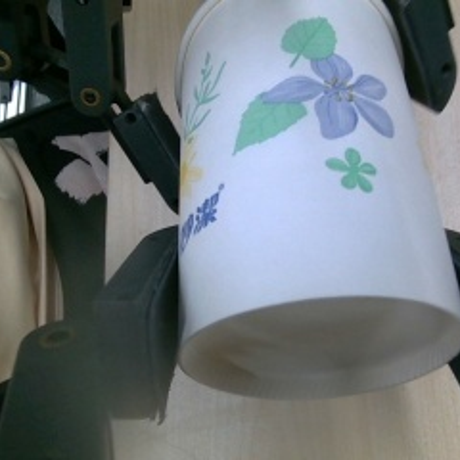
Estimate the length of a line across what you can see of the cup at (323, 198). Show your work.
Real span ≈ 4.3 cm
Opposite edges: (183, 199), (434, 198)
Apparent span = √((434 - 183)² + (199 - 198)²) = 251 px
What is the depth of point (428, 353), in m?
0.07
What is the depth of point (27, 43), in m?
0.10
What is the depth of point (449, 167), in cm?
15.8
